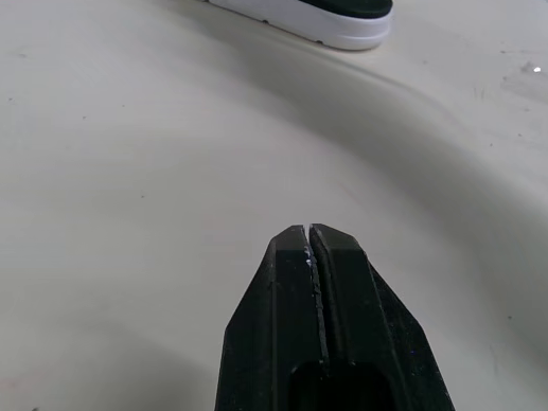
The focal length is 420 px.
camera depth of point column 391, row 191 (m): 0.218
3D distance between point column 440, row 250 and point column 391, row 191 (m): 0.040
depth reading for point column 523, row 180 (m): 0.248
